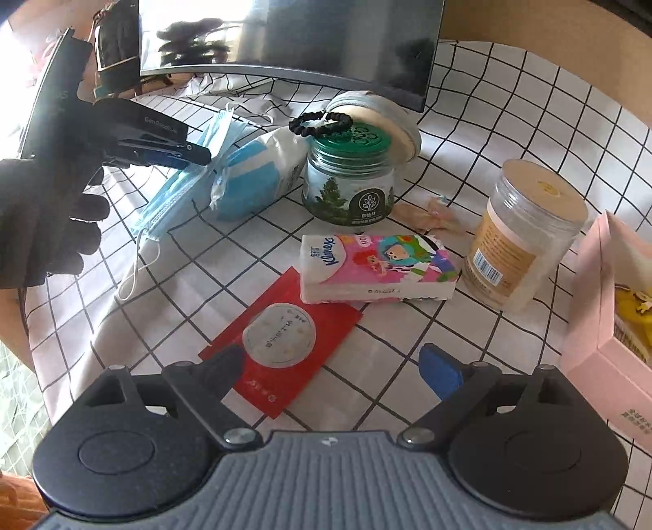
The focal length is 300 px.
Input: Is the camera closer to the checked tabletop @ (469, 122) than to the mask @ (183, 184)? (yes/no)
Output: no
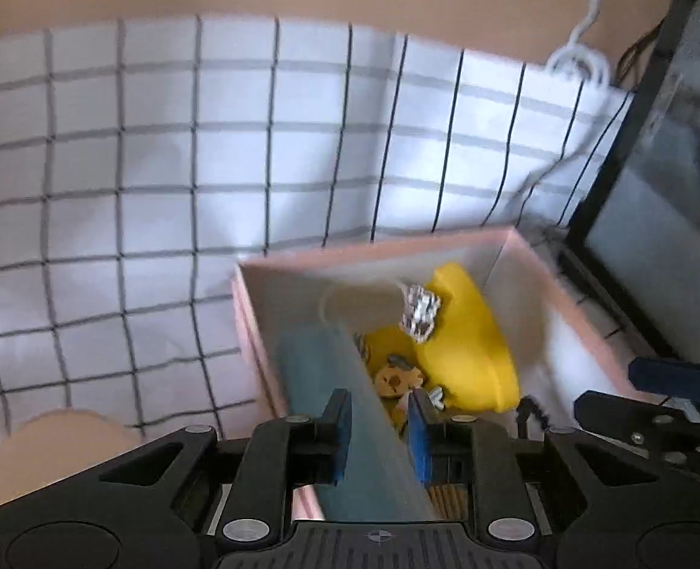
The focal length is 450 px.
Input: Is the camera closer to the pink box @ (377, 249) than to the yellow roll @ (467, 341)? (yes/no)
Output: no
